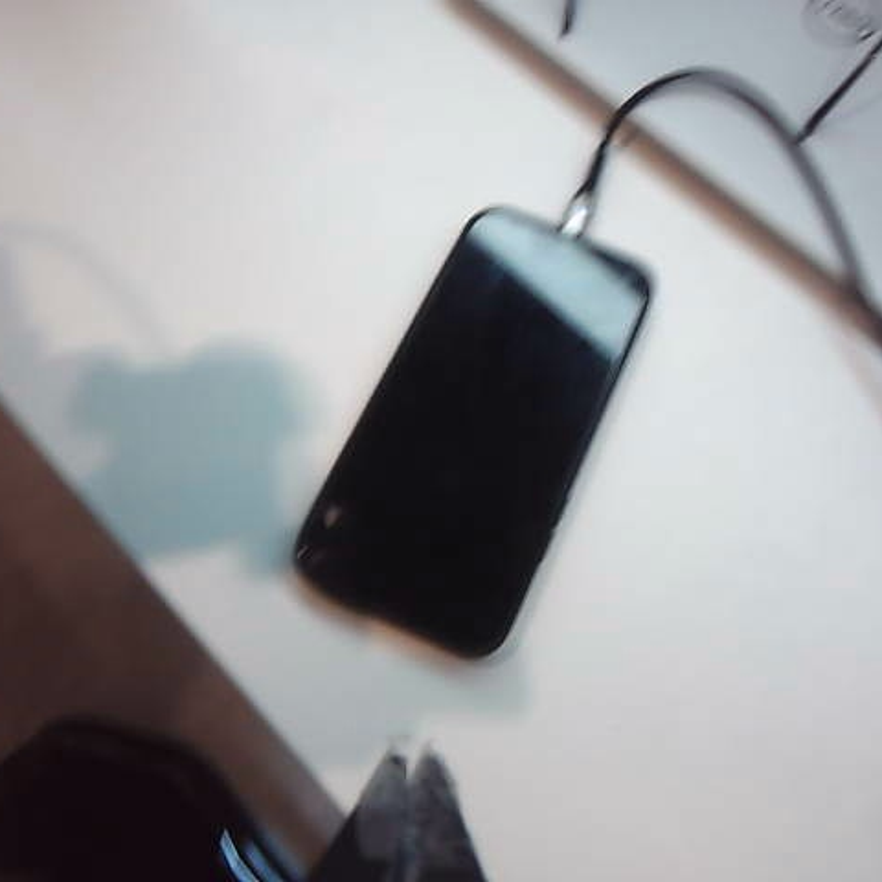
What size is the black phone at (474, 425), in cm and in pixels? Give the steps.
Physical size ≈ 16.5 cm
Edges: (387, 620), (560, 234)
Apparent size = √((560 − 387)² + (620 − 234)²) = 423 px
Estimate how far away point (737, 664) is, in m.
0.289
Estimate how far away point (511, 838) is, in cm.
27.0
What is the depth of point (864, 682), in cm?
28.8
